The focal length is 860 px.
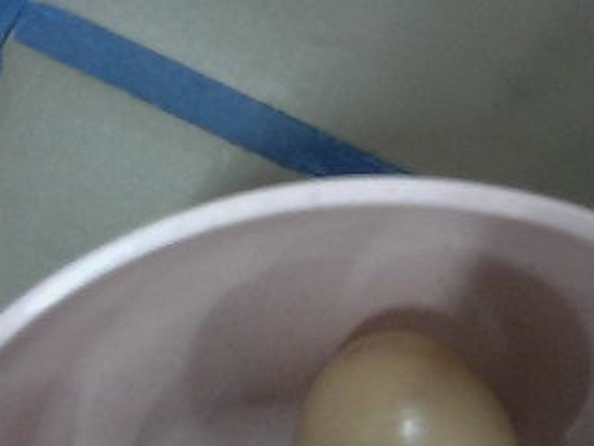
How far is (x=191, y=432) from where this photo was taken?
0.17 meters

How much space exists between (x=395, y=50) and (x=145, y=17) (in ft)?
0.16

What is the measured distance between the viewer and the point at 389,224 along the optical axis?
0.496 feet

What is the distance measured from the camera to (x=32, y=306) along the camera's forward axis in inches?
5.45

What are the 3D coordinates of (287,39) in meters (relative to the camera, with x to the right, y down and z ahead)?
(-0.002, -0.036, 0.166)

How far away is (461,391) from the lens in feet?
0.49

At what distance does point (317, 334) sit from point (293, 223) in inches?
1.13

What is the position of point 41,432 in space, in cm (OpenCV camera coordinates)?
(-4.4, 3.6, 15.2)

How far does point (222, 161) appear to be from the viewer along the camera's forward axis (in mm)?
172

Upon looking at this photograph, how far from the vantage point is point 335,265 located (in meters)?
0.16

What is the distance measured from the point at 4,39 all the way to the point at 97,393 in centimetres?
7.1

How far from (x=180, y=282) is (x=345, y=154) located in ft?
0.14

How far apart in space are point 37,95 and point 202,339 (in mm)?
58

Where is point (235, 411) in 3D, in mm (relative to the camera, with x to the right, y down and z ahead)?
(-12, 38, 175)

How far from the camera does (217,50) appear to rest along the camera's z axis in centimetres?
16.7

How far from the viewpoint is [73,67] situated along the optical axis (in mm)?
170

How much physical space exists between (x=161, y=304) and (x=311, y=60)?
0.180 ft

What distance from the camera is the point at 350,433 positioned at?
14.7cm
